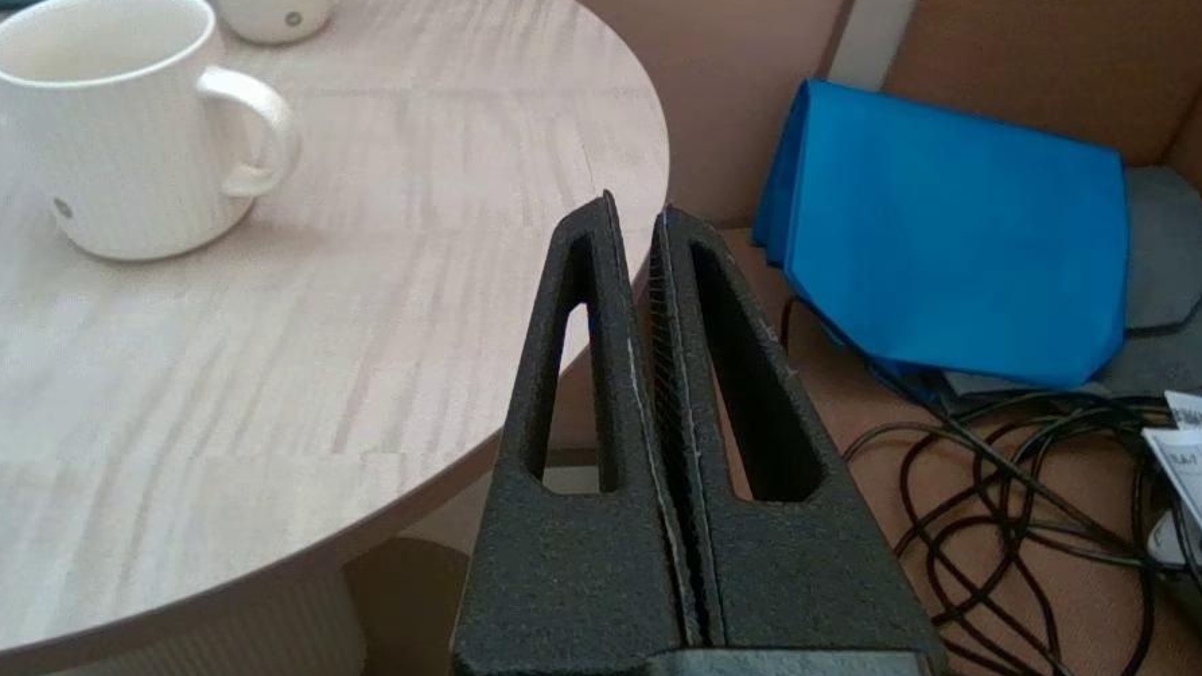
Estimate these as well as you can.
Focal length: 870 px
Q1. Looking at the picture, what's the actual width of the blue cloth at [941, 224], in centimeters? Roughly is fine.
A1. My estimate is 30 cm.

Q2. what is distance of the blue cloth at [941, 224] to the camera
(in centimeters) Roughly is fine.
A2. That's 72 cm.

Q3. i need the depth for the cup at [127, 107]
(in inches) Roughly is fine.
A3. Its depth is about 14 in.

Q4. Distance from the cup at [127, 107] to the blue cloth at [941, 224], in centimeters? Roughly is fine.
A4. Close to 61 cm.

